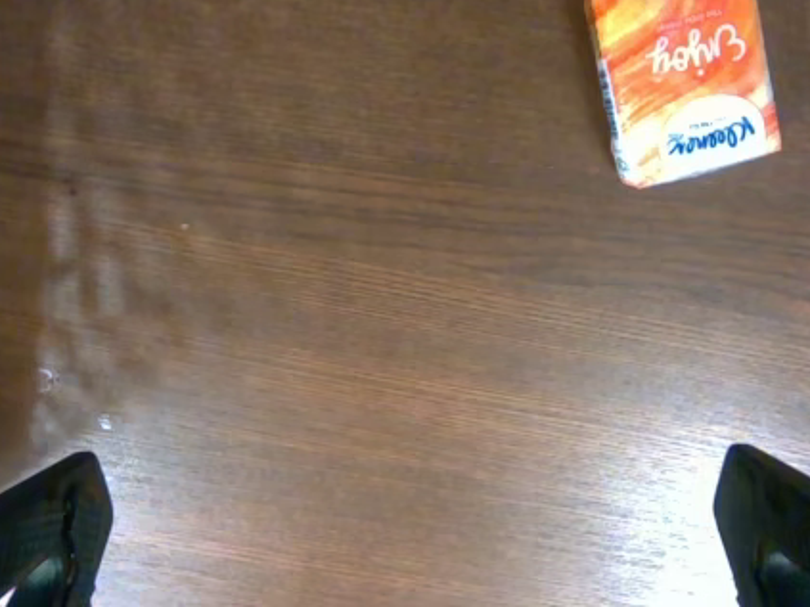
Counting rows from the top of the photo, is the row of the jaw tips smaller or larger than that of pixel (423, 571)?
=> smaller
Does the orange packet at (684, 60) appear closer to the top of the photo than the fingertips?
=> yes
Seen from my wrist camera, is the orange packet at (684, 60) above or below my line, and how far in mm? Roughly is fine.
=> 41 up
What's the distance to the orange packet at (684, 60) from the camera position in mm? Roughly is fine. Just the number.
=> 214
